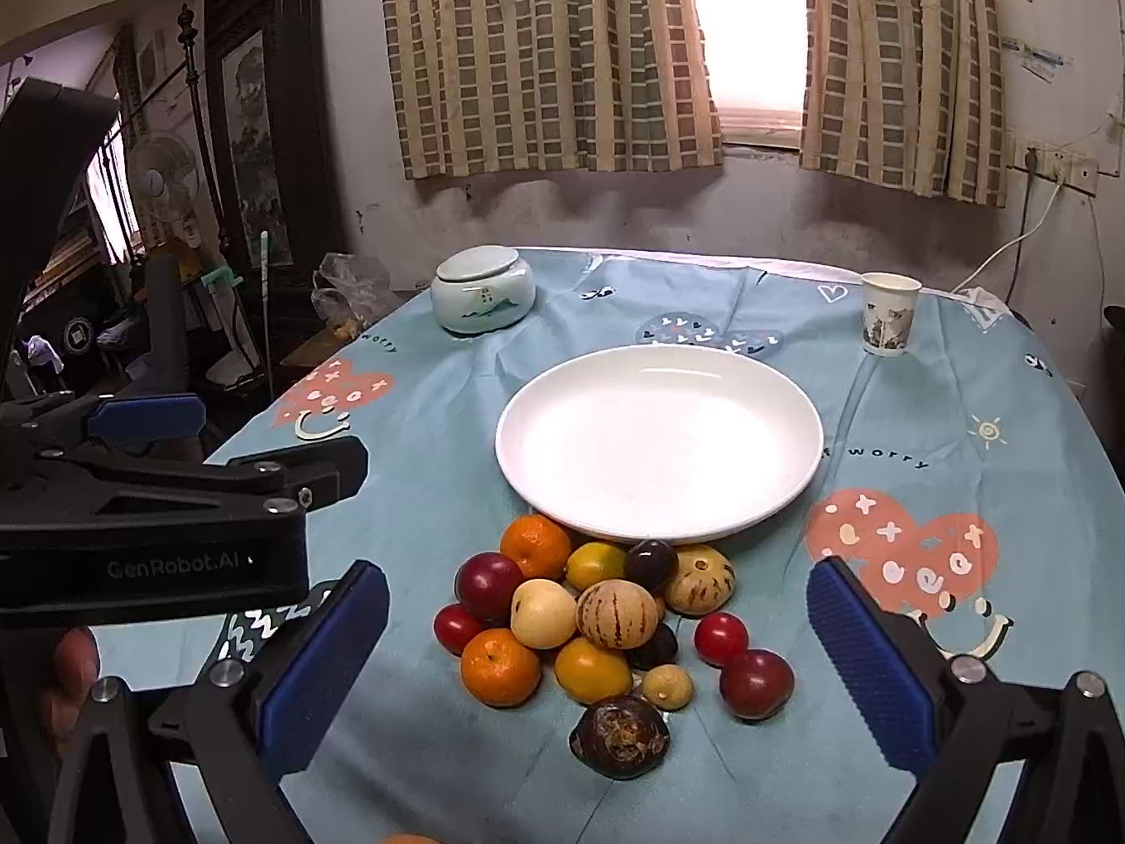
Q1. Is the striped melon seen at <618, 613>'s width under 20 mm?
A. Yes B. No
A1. B.

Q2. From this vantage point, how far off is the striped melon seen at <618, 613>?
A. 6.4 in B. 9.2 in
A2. B.

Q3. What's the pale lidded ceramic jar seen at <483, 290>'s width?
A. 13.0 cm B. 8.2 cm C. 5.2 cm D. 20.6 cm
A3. A.

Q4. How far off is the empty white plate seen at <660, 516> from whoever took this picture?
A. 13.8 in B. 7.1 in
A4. A.

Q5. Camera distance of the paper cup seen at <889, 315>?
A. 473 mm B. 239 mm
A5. A.

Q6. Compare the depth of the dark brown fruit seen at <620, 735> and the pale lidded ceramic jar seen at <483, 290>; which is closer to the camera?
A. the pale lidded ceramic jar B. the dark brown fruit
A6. B.

